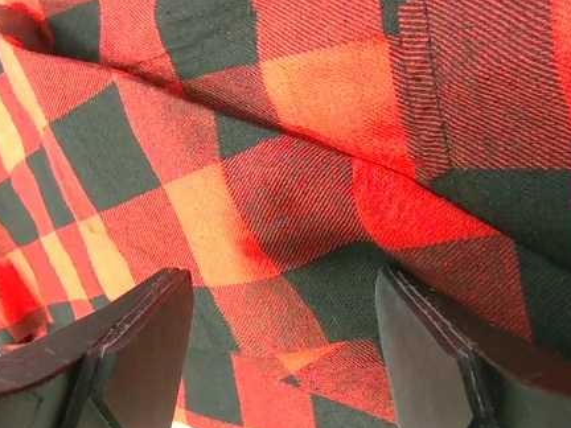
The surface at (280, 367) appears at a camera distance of 19 cm.
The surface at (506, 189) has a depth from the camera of 11 cm.
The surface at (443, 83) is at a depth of 11 cm.
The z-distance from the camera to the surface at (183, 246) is 18 cm.
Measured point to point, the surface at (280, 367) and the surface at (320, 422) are 2 cm apart.
